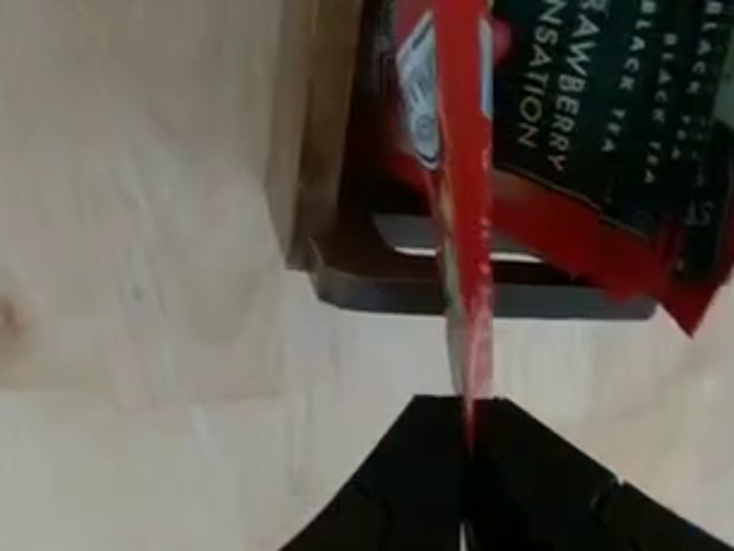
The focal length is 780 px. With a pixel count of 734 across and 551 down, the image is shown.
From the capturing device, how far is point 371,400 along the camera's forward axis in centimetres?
23.6

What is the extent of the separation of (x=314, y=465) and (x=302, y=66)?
124mm

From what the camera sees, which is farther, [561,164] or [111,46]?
[111,46]

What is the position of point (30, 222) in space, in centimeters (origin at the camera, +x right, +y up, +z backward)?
(-8.1, 1.3, -18.8)

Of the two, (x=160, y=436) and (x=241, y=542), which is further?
(x=241, y=542)

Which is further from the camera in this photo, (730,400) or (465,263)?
(730,400)

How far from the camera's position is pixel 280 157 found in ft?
0.636

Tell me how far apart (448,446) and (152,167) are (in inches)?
5.06

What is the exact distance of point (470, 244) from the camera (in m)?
0.090

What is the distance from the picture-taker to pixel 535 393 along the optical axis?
0.818ft

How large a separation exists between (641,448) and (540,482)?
0.712 feet

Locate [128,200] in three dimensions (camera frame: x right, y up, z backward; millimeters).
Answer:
(-58, 18, -191)

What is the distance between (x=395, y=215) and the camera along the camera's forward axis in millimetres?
205

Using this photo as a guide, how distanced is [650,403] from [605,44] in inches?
6.57

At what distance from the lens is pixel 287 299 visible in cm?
21.4

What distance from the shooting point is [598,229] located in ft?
0.455

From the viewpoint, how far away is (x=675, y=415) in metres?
0.268
